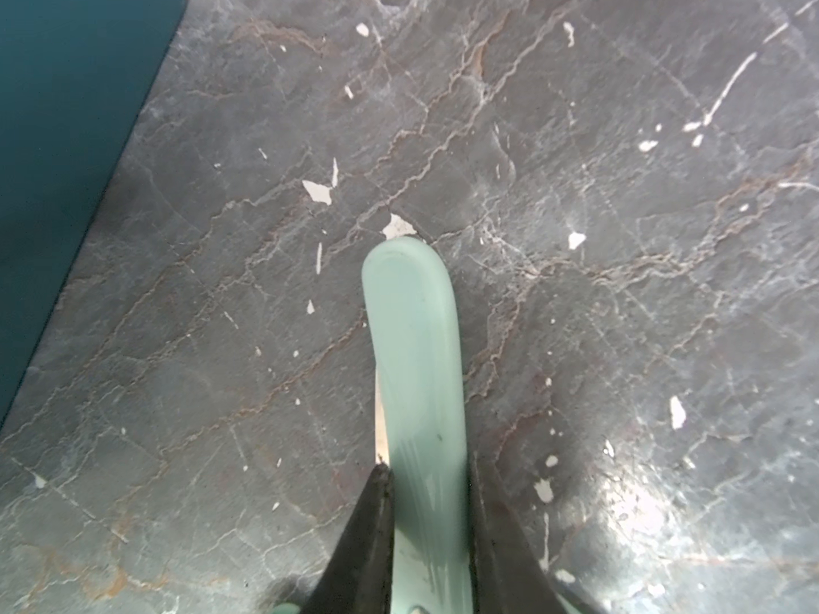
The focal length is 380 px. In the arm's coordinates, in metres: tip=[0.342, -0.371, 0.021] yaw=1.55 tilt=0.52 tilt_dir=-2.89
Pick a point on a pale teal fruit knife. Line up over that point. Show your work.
Pale teal fruit knife: at (421, 372)
Spot straight below the gripper: (433, 490)
Error right in the picture: about -0.002 m
Error up in the picture: about 0.029 m
Picture right, in the arm's axes = (cos(yaw), sin(yaw)) = (cos(1.55), sin(1.55)) = (0.021, 1.000)
Picture up, in the arm's axes = (-sin(yaw), cos(yaw)) = (-1.000, 0.021)
Move = error right * picture right + error up * picture up = -0.002 * (0.021, 1.000) + 0.029 * (-1.000, 0.021) = (-0.029, -0.001) m
Goal = tip + move = (0.342, -0.371) + (-0.029, -0.001) = (0.313, -0.372) m
Length of the move = sqrt((-0.029)^2 + (-0.001)^2) = 0.029 m
Already lined up (within 0.02 m)? 0.029 >= 0.02, so no
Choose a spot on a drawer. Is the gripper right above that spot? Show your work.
Drawer: at (5, 124)
Spot straight below the gripper: (433, 490)
Error right in the picture: about -0.098 m
Error up in the picture: about 0.084 m
Picture right, in the arm's axes = (cos(yaw), sin(yaw)) = (cos(1.55), sin(1.55)) = (0.021, 1.000)
Picture up, in the arm's axes = (-sin(yaw), cos(yaw)) = (-1.000, 0.021)
Move = error right * picture right + error up * picture up = -0.098 * (0.021, 1.000) + 0.084 * (-1.000, 0.021) = (-0.086, -0.096) m
Goal = tip + move = (0.342, -0.371) + (-0.086, -0.096) = (0.256, -0.467) m
Length of the move = sqrt((-0.086)^2 + (-0.096)^2) = 0.129 m
Lined up (within 0.02 m)? 0.129 >= 0.02, so no
